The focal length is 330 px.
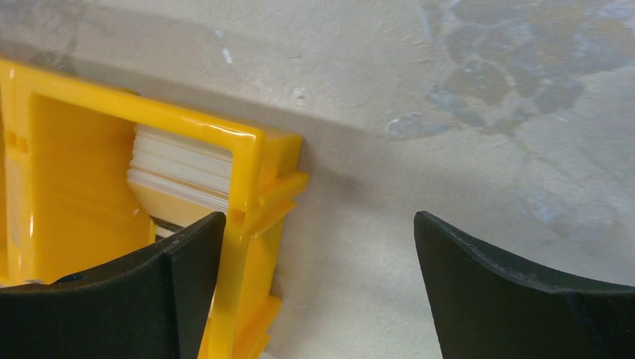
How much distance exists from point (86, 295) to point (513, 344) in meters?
0.091

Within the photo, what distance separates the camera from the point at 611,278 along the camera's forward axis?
163 mm

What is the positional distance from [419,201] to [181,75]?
168 millimetres

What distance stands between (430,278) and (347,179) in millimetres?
80

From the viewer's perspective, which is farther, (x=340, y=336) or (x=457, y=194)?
(x=340, y=336)

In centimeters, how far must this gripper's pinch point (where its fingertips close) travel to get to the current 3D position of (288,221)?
6.2

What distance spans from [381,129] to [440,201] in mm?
51

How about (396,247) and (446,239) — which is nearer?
(446,239)

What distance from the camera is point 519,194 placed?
16.7cm

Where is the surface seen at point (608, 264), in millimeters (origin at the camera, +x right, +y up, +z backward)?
(144, -40, -162)

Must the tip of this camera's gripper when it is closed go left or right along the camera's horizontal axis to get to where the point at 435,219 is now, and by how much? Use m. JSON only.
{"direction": "right", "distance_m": 0.047}

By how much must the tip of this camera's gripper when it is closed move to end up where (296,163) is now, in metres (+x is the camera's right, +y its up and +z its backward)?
(-0.014, 0.028, -0.046)

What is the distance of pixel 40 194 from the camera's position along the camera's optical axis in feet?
0.529

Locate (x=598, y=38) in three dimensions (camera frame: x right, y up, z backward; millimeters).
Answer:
(124, 66, -145)

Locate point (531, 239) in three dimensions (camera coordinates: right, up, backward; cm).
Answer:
(11.0, -2.9, -17.0)

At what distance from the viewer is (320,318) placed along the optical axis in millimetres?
217

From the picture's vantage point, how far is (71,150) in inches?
6.56

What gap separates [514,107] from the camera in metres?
0.159

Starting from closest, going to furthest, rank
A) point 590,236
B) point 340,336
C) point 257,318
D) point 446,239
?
point 446,239, point 590,236, point 257,318, point 340,336

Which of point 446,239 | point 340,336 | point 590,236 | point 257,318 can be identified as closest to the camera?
point 446,239

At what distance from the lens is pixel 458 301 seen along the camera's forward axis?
0.102 meters

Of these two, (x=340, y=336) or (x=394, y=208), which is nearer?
(x=394, y=208)

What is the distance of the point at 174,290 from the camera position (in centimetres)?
9.7

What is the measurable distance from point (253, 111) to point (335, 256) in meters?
0.104

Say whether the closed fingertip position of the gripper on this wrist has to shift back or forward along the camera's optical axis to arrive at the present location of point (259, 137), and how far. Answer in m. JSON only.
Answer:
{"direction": "back", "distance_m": 0.028}

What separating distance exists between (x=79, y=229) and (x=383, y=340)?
19.5cm

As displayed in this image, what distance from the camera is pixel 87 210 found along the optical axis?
0.610ft
